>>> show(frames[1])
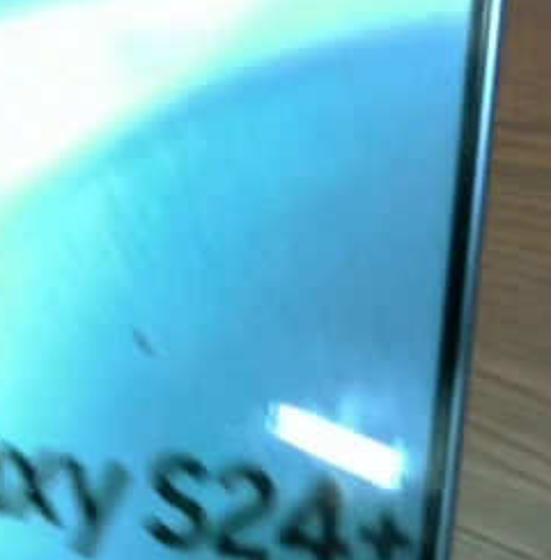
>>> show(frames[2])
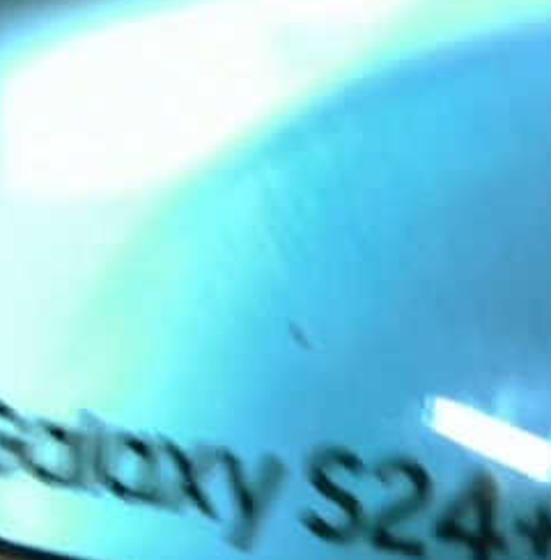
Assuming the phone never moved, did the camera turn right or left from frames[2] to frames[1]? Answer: Right
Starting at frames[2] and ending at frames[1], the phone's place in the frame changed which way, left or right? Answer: Left
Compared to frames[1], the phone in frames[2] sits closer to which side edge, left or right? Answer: Right
